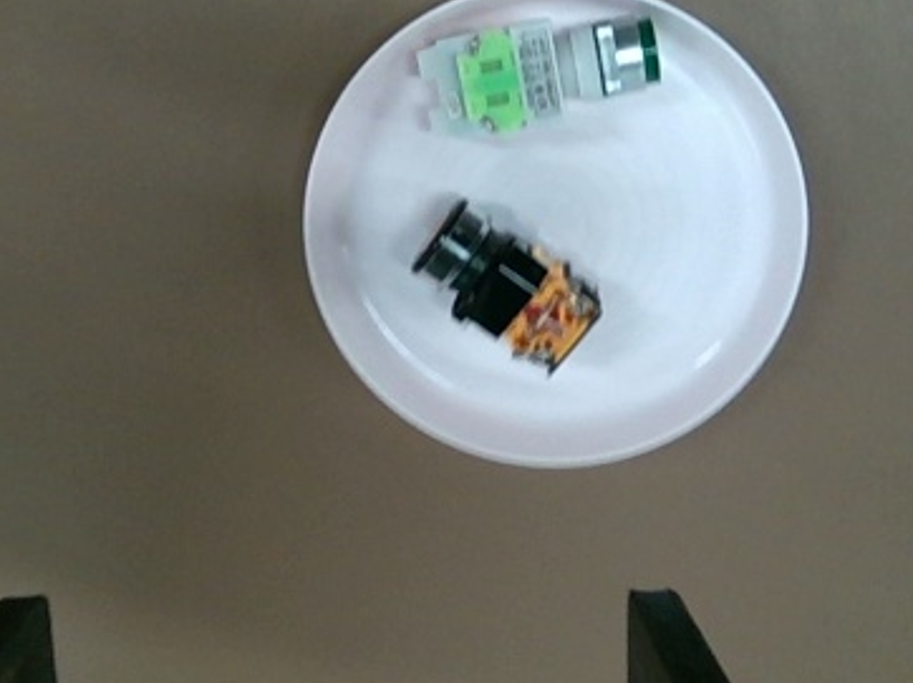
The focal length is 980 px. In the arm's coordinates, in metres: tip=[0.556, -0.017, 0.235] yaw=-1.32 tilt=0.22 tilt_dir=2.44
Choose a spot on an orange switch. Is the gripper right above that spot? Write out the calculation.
Orange switch: pixel (505, 291)
Spot straight below the gripper: (467, 284)
Offset right in the picture ≈ 0.014 m
Offset up in the picture ≈ -0.001 m
Picture right, in the arm's axes = (cos(yaw), sin(yaw)) = (cos(-1.32), sin(-1.32)) = (0.248, -0.969)
Picture up, in the arm's axes = (-sin(yaw), cos(yaw)) = (0.969, 0.248)
Move = offset right × picture right + offset up × picture up = 0.014 × (0.248, -0.969) + (-0.001) × (0.969, 0.248) = (0.003, -0.014) m
New position = tip + move = (0.556, -0.017) + (0.003, -0.014) = (0.559, -0.031) m
Length of the move = √(0.003² + (-0.014)²) = 0.014 m
Lined up (within 0.02 m)? 0.014 < 0.02, so yes
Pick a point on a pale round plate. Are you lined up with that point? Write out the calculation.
Pale round plate: pixel (707, 233)
Spot straight below the gripper: (467, 284)
Offset right in the picture ≈ 0.088 m
Offset up in the picture ≈ 0.017 m
Picture right, in the arm's axes = (cos(yaw), sin(yaw)) = (cos(-1.32), sin(-1.32)) = (0.248, -0.969)
Picture up, in the arm's axes = (-sin(yaw), cos(yaw)) = (0.969, 0.248)
Move = offset right × picture right + offset up × picture up = 0.088 × (0.248, -0.969) + 0.017 × (0.969, 0.248) = (0.038, -0.081) m
New position = tip + move = (0.556, -0.017) + (0.038, -0.081) = (0.594, -0.098) m
Length of the move = √(0.038² + (-0.081)²) = 0.089 m
Lined up (within 0.02 m)? 0.089 ≥ 0.02, so no
